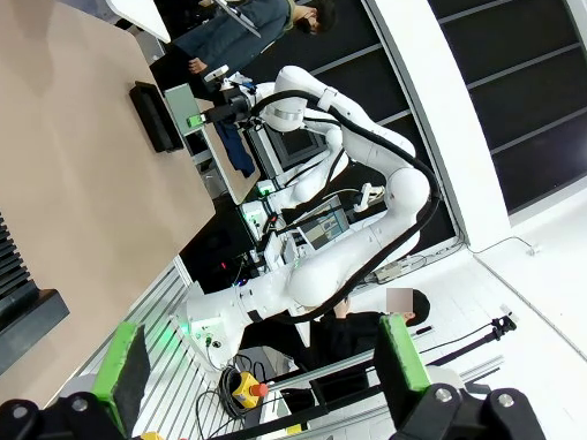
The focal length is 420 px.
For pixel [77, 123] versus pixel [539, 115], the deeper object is pixel [539, 115].
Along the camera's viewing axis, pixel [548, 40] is 4.39 metres out.
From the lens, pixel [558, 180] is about 4.90 metres away.
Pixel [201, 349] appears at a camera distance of 0.99 metres.
